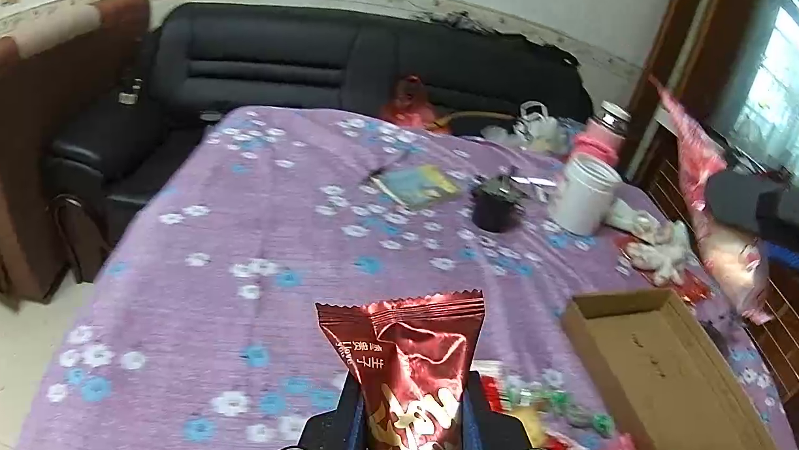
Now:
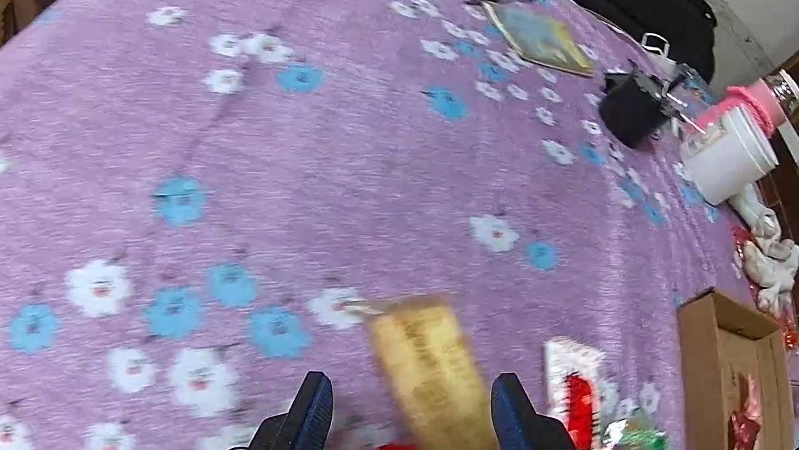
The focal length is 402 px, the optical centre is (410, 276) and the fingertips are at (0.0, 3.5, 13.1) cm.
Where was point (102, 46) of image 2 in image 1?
[171, 284]
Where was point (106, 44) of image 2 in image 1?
[173, 283]
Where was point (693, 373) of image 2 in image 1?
[584, 352]
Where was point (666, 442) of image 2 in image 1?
[569, 394]
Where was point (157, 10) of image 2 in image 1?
[190, 256]
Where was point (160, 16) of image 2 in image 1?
[195, 260]
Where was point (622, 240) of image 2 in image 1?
[502, 296]
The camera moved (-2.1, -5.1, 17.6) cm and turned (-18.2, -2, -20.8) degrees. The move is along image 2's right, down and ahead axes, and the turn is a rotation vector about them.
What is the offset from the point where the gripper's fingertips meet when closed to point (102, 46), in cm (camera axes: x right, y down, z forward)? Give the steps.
In image 1: (171, 284)
Lens distortion: too large to triangulate
Depth by eye: about 14.4 cm
Right of the camera: about -17.0 cm
Down from the camera: about -12.7 cm
From the fingertips = (right, down, depth) - fingertips = (-17.0, -12.7, 14.4) - (0.0, 3.5, 13.1) = (-17.0, -16.2, 1.3) cm
If I closed now, would that point be between the fingertips? no
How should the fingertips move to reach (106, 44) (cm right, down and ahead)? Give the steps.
In image 1: (173, 283)
Lens distortion: too large to triangulate
Depth by eye: about 14.5 cm
Right of the camera: about -16.8 cm
Down from the camera: about -12.8 cm
From the fingertips = (right, down, depth) - fingertips = (-16.8, -12.8, 14.5) - (0.0, 3.5, 13.1) = (-16.8, -16.3, 1.4) cm
If I closed now, would that point be between the fingertips? no
